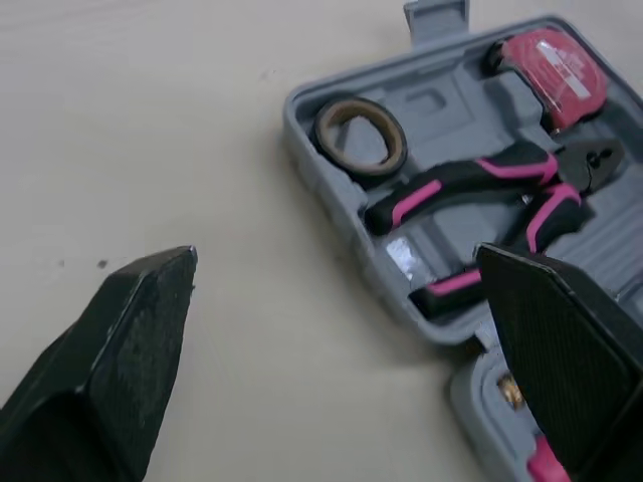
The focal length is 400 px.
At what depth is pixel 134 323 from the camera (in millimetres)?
64

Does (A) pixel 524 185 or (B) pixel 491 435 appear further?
(A) pixel 524 185

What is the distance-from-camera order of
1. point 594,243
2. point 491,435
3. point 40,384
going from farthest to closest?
point 594,243 > point 491,435 > point 40,384

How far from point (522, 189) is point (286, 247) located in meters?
0.112

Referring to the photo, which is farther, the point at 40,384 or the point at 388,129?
the point at 388,129

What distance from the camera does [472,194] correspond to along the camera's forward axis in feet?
0.563

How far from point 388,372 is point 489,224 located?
78 millimetres

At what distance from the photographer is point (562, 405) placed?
0.217 feet

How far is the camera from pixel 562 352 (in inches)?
2.57

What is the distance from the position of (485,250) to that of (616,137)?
0.588ft

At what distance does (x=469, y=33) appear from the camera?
20.9cm

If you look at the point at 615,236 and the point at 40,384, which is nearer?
the point at 40,384

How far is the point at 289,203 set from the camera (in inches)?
6.59

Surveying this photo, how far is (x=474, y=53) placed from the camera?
0.209 meters

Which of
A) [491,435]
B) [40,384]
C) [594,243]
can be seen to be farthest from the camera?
[594,243]

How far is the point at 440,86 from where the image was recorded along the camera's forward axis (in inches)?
7.82

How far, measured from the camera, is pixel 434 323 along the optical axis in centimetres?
14.2

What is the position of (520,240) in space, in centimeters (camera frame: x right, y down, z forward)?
(8.1, 0.0, 16.0)

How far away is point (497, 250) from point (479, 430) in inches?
2.92

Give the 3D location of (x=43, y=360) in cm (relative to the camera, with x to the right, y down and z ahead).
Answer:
(-4.0, 1.7, 5.6)

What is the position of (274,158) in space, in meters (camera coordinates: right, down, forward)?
(-0.021, -0.036, 0.174)

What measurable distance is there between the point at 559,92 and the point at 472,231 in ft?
0.339

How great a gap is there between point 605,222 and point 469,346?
8.8cm
